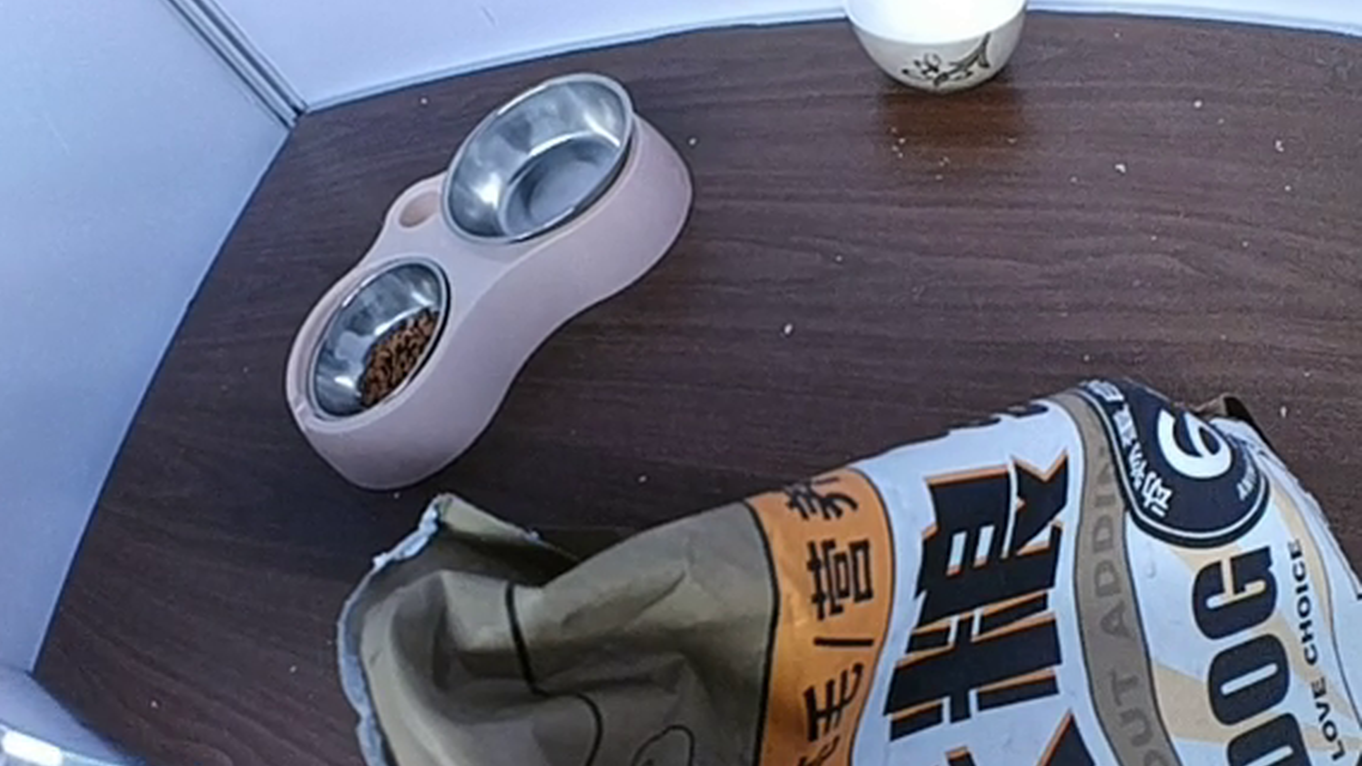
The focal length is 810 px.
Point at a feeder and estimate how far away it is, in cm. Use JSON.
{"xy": [633, 221], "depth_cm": 46.8}
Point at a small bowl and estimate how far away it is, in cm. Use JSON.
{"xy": [934, 5], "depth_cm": 45.0}
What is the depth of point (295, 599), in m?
0.48
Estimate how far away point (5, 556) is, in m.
0.60
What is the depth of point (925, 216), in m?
0.42
